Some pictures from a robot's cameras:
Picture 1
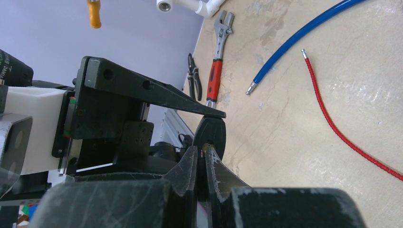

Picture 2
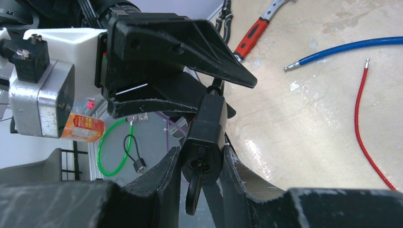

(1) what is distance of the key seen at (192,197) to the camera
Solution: The key seen at (192,197) sits about 11.9 cm away.
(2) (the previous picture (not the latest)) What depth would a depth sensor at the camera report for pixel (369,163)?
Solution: The camera is 24.8 cm from pixel (369,163).
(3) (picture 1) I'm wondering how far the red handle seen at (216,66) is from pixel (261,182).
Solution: Approximately 29.0 cm.
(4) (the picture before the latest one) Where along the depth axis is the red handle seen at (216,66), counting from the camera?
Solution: Its depth is about 51.5 cm.
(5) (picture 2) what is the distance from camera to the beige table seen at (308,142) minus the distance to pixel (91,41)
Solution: by 23.2 cm
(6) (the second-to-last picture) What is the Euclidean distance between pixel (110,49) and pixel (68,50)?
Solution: They're about 10.5 cm apart.
